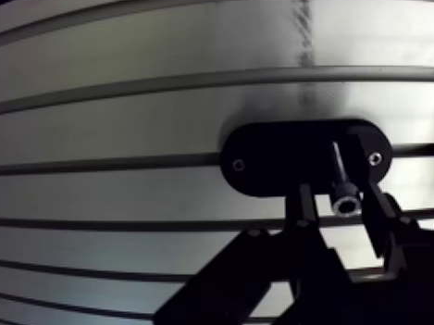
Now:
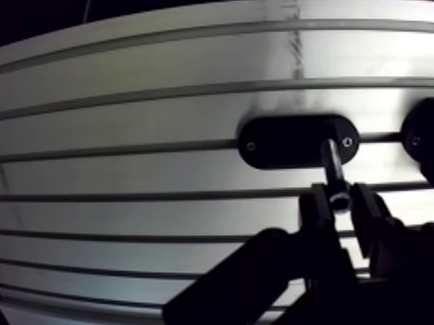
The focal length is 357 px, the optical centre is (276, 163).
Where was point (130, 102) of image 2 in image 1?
[77, 103]
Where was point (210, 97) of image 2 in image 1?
[180, 94]
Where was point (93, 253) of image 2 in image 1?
[52, 286]
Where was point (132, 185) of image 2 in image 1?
[87, 211]
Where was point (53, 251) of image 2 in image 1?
[10, 280]
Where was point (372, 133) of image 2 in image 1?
[407, 145]
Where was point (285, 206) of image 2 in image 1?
hidden
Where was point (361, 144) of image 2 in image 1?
[393, 160]
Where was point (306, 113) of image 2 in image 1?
[317, 117]
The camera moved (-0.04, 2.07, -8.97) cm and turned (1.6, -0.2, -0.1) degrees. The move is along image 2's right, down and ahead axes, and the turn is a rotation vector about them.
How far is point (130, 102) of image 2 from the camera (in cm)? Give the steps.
Match in image 1: (77, 103)
Lens distortion: too large to triangulate
Estimated depth ≈ 29.8 cm
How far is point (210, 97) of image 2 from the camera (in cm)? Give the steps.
Match in image 1: (180, 94)
Lens distortion: small
Corrected for the turn = (180, 94) rotated by (-1.6, 0.2, 0.1) degrees = (182, 104)
Disparity in x = 182 - 210 = -28 px
Pixels from centre = 182 - 276 = -94 px
Depth = (focal length × move right - pixels from centre × move ahead) / disparity = (357 × (-0.04) - (-94) × (-8.97)) / (-28) = (-14.28 - 843.18) / (-28) = -857.46 / (-28) = 30.6 cm
